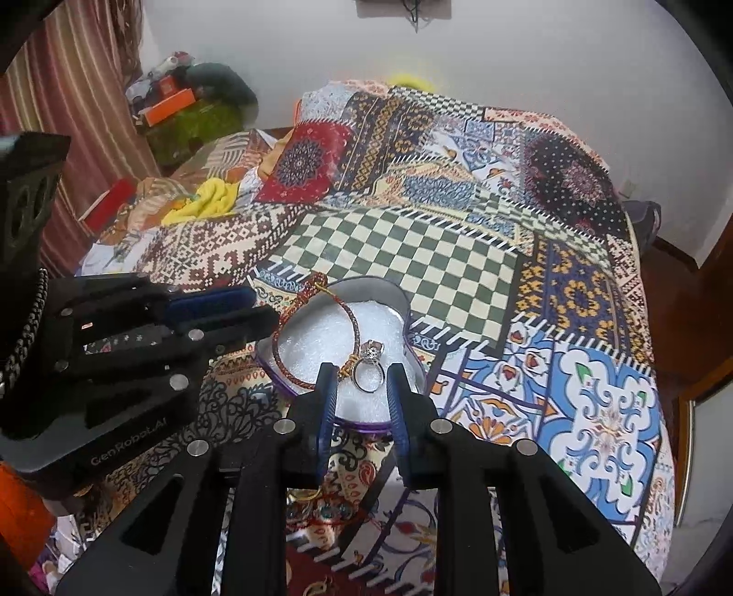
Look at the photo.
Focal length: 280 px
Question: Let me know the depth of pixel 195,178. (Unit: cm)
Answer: 84.6cm.

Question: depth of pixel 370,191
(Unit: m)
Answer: Approximately 0.438m.

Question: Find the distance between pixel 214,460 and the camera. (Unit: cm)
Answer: Roughly 6.3cm.

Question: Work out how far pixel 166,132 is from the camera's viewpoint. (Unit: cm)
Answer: It's 108.6cm away.

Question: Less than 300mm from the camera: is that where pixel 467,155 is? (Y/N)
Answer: N.

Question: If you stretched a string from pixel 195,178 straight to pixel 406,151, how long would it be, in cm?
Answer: It's about 81.5cm.

